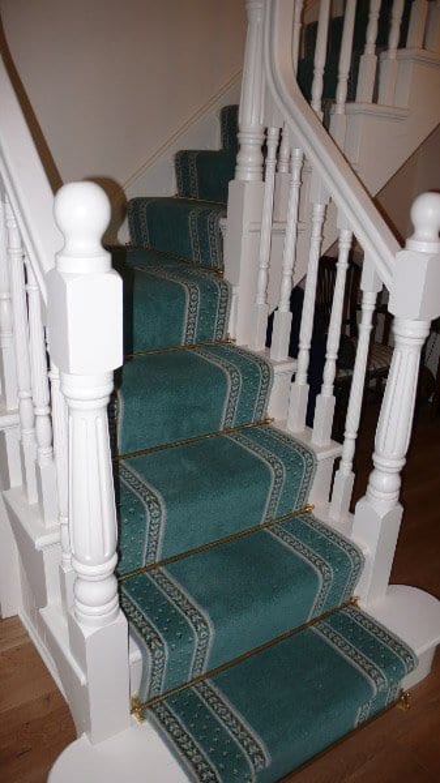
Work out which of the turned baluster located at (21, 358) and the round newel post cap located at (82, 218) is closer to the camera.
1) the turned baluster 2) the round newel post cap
2

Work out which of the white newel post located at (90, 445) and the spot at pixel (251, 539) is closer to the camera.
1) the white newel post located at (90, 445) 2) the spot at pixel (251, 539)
1

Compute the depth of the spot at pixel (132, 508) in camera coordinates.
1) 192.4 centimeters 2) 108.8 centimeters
1

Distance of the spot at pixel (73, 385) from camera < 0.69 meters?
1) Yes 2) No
2

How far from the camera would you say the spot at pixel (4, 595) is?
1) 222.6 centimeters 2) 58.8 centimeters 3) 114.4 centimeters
1

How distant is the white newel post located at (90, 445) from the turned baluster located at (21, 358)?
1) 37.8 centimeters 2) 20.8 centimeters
1

